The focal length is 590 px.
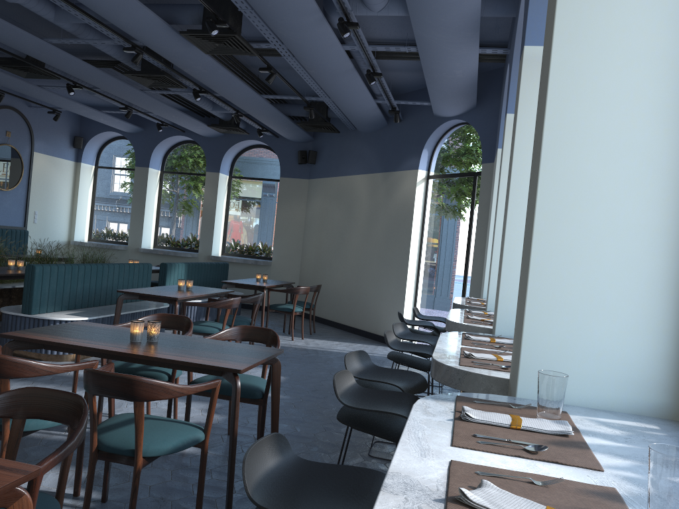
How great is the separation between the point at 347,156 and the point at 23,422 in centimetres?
867

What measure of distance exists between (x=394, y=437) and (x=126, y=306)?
5.46 m

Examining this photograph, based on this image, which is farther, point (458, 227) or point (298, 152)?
point (298, 152)

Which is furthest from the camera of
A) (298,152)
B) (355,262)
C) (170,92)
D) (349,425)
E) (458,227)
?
(298,152)

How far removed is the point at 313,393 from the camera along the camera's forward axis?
5.63 meters

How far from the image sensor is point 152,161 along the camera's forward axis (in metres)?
12.4

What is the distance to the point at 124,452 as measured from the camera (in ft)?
8.48

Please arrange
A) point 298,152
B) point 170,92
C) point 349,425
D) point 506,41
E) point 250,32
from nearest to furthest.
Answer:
point 349,425, point 506,41, point 250,32, point 170,92, point 298,152

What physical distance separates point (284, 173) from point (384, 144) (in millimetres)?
2810

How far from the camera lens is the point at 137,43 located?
6636 millimetres

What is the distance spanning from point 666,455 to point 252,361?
2.45m

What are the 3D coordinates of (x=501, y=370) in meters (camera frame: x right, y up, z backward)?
(0.63, -0.45, -2.29)

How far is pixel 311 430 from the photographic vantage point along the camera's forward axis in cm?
450

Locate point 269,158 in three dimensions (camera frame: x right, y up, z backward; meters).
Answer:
(-1.46, 1.99, -12.24)

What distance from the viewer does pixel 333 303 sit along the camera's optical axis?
10.4 metres

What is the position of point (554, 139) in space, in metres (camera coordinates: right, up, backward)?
(0.67, 0.36, -1.85)

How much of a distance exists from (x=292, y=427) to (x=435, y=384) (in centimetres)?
246

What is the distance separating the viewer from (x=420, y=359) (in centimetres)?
421

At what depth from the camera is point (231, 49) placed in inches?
242

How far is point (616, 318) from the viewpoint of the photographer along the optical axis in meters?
1.81

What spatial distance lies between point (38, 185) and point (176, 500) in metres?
10.3

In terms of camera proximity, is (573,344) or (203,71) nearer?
(573,344)

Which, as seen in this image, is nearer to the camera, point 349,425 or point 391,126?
point 349,425
